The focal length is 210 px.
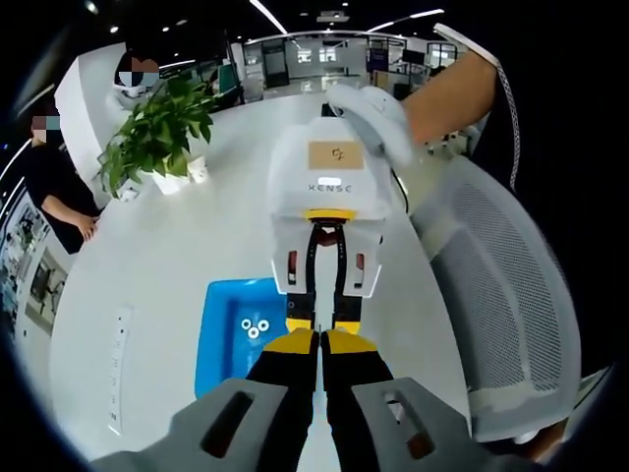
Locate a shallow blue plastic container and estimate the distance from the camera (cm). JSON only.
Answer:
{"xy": [220, 367], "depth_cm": 21.5}

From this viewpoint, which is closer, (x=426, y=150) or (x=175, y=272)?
(x=175, y=272)

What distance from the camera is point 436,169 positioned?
5.847 feet

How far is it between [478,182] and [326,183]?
305 millimetres

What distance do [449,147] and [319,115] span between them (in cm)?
203.1

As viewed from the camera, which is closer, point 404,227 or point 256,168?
point 404,227

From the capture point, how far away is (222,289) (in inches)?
10.33

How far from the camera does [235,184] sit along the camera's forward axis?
504 mm

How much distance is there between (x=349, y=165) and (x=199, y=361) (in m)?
0.256

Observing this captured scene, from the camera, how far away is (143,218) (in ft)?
1.508

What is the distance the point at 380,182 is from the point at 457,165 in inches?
11.41

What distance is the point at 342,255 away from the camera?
15.6cm

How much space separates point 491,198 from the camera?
229mm

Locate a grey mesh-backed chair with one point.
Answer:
(512,295)

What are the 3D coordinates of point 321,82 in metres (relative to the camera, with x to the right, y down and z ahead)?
(0.079, -3.756, 4.030)

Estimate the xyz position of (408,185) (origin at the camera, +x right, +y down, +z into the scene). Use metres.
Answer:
(0.770, -0.438, 1.625)

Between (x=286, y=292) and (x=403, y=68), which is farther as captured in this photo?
(x=403, y=68)

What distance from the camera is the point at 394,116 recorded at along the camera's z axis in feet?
0.277

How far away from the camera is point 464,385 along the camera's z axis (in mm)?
172
